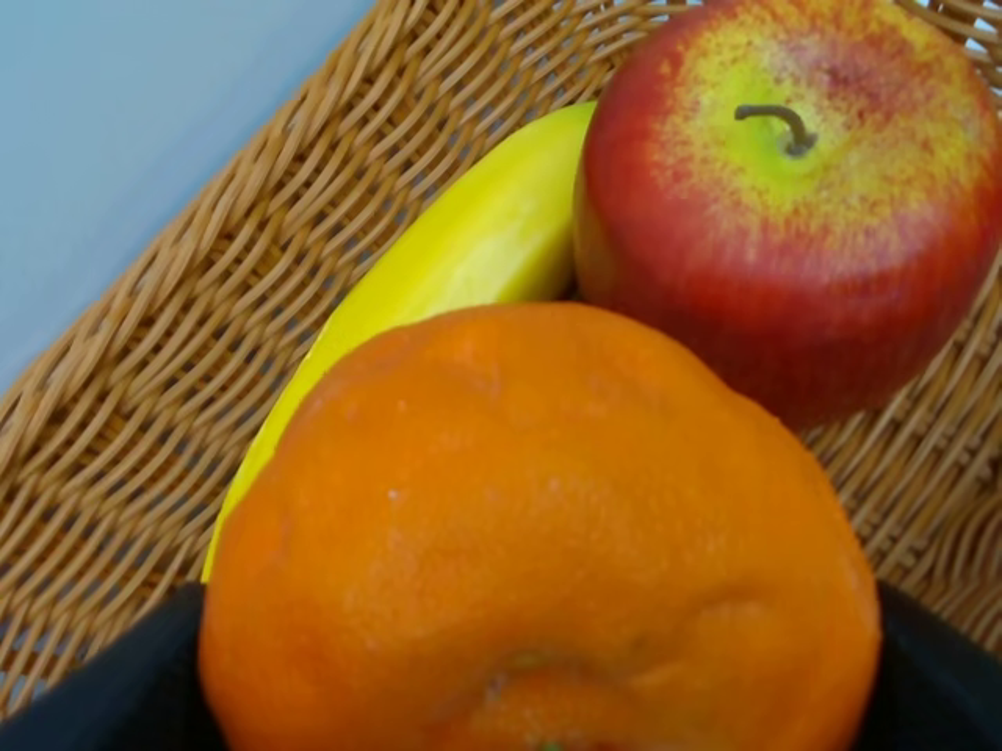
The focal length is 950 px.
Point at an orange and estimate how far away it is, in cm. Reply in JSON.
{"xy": [520, 532], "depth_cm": 7.6}
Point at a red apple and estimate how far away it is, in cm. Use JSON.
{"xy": [808, 235], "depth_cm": 14.6}
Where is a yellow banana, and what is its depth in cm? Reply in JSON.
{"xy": [492, 241], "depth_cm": 18.5}
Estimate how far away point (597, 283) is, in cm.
16.9
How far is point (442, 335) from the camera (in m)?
0.09
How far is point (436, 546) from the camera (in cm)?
7.6
